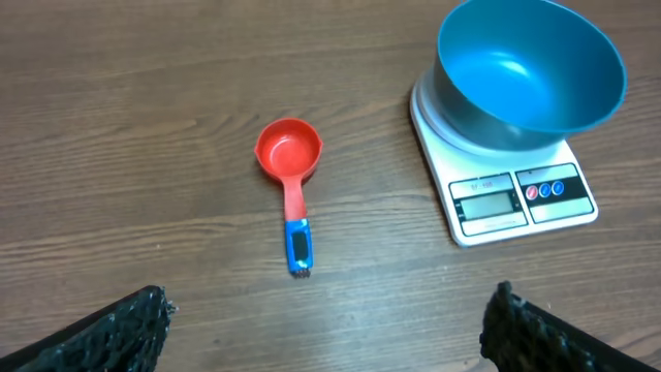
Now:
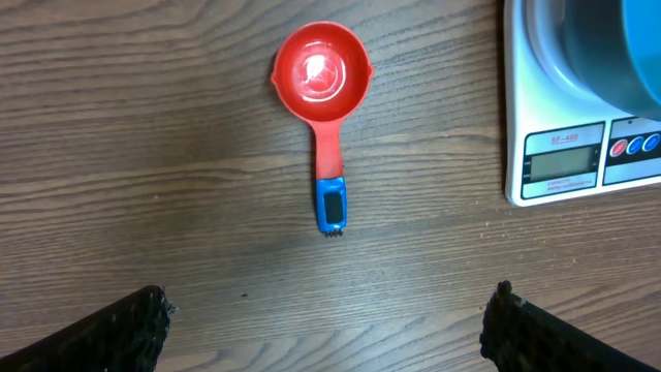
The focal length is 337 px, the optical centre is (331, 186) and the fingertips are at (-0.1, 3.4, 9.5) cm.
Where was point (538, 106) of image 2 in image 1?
[451, 163]
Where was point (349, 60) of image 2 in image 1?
[306, 139]
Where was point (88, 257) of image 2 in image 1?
[85, 299]
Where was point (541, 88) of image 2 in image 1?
[449, 152]
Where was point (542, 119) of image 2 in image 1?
[457, 172]
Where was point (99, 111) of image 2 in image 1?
[136, 186]
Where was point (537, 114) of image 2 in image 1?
[452, 169]
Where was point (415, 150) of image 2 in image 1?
[367, 206]
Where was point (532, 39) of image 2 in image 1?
[430, 123]
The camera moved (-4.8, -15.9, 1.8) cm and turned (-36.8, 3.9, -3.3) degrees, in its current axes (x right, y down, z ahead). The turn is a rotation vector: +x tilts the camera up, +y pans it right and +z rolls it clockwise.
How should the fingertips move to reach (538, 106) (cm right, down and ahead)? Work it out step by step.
Match in image 1: (451, 163)
Lens distortion: small
Corrected for the turn = (451, 163) rotated by (36.8, -3.9, 3.3) degrees = (466, -89)
Disparity in y = -89 - 106 = -195 px
Pixels from centre = -89 - 186 = -275 px
Depth = (focal length * move down - pixels from centre * move ahead) / disparity = (337 * (-15.9) - (-275) * 1.8) / (-195) = (-5358.3 - (-495)) / (-195) = -4863.3 / (-195) = 24.9 cm
Right of the camera ~ 15.5 cm
Down from the camera ~ -6.0 cm
Offset = (right, down, depth) - fingertips = (15.5, -6.0, 24.9) - (-0.1, 3.4, 9.5) = (15.6, -9.4, 15.4) cm
If I closed now, would that point be between the fingertips? no
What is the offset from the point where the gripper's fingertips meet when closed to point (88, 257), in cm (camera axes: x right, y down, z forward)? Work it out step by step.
Match in image 1: (85, 299)
Lens distortion: small
Corrected for the turn = (85, 299) rotated by (36.8, -3.9, 3.3) degrees = (45, 58)
Disparity in y = 58 - 257 = -199 px
Pixels from centre = 58 - 186 = -128 px
Depth = (focal length * move down - pixels from centre * move ahead) / disparity = (337 * (-15.9) - (-128) * 1.8) / (-199) = (-5358.3 - (-230.4)) / (-199) = -5127.9 / (-199) = 25.8 cm
Right of the camera ~ -18.9 cm
Down from the camera ~ 5.5 cm
Offset = (right, down, depth) - fingertips = (-18.9, 5.5, 25.8) - (-0.1, 3.4, 9.5) = (-18.8, 2.1, 16.3) cm
If I closed now, would that point be between the fingertips? no
